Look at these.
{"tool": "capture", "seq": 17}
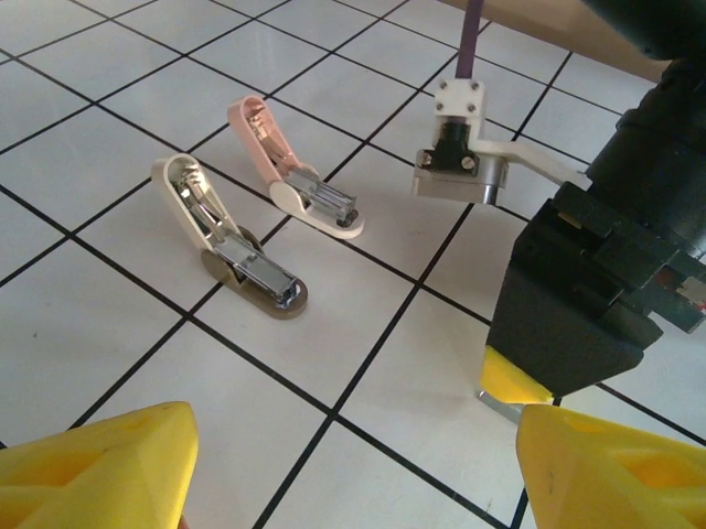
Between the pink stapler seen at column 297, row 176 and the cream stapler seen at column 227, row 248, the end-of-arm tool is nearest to the cream stapler.
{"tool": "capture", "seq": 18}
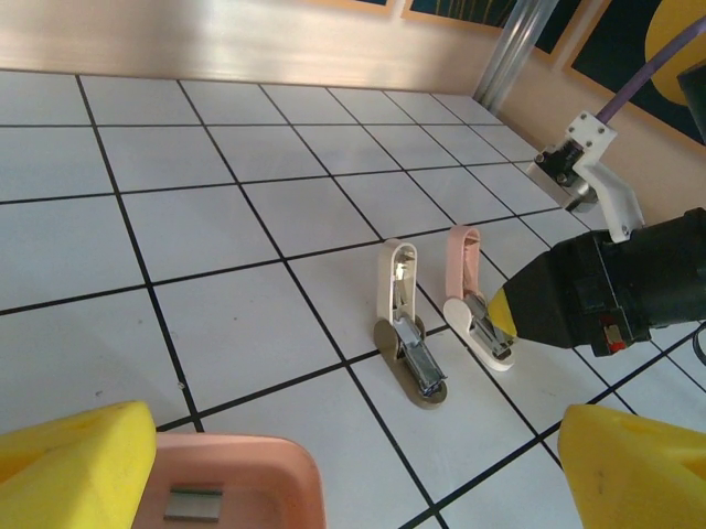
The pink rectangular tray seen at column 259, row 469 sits 14 cm from the gripper's fingertips.
